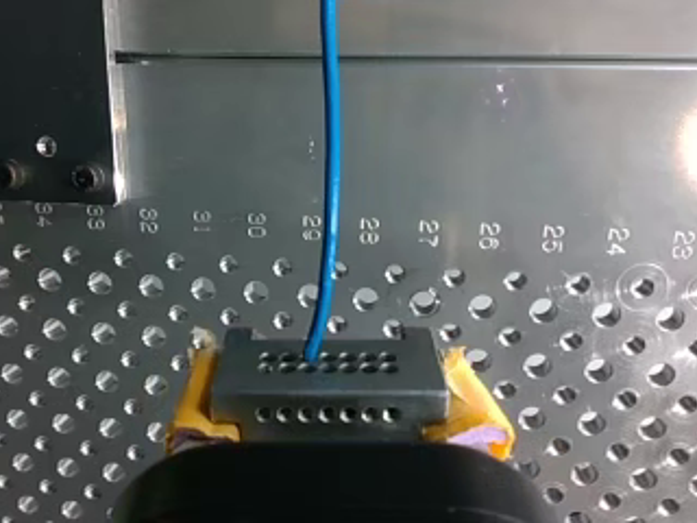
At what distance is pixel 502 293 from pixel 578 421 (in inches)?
2.14

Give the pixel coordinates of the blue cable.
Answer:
(327, 164)

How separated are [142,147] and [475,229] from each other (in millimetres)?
118

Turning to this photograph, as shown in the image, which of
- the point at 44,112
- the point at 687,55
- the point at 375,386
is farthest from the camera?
the point at 44,112

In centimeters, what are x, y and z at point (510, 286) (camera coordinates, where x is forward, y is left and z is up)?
(22.6, -5.5, -0.9)

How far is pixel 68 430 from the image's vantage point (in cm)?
26.0

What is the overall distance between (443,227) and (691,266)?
0.261 feet

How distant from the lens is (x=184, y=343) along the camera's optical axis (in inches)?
9.60

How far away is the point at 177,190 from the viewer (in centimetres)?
23.0

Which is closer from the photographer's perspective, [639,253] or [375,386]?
[375,386]

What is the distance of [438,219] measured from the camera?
0.223 m

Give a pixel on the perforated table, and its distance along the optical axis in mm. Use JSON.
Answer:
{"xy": [558, 164], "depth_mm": 214}

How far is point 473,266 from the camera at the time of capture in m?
0.225

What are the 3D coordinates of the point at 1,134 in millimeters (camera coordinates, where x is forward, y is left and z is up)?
(228, 123, 45)

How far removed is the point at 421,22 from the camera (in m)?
0.208

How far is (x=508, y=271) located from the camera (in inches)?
8.83

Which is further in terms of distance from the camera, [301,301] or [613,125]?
[301,301]

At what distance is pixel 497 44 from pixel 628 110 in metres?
0.045

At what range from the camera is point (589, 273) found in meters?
0.221
